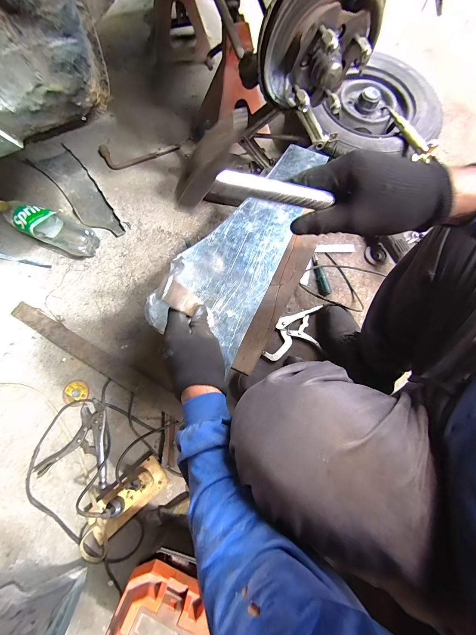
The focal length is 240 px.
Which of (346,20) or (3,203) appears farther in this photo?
(3,203)

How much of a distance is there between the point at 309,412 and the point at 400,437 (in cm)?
11.5

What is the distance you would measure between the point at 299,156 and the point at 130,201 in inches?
23.37

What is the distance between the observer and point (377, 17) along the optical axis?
0.409 meters

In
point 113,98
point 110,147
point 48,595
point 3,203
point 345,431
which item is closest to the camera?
point 345,431

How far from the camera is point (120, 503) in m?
0.570

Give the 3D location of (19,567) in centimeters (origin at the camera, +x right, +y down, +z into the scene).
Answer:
(-52.4, 59.8, 58.0)

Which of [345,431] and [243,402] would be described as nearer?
[345,431]

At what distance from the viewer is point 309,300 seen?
31.02 inches

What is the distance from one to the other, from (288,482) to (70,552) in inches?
28.97

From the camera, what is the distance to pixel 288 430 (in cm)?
20.9

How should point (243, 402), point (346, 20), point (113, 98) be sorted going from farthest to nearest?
point (113, 98)
point (346, 20)
point (243, 402)

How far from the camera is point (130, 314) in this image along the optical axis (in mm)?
750

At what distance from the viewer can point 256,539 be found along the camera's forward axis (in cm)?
22.1

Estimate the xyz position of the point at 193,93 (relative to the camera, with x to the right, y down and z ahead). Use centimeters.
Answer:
(-18.8, -93.7, 101.4)

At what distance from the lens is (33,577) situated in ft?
1.920

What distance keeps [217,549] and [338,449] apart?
0.482ft

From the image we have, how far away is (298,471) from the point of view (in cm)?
19.9

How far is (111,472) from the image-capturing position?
2.085ft

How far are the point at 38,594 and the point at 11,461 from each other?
0.299 metres

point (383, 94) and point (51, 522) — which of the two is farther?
point (383, 94)

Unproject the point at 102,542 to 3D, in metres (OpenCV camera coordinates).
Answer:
(-0.320, 0.530, 0.573)

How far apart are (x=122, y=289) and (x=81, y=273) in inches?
5.66
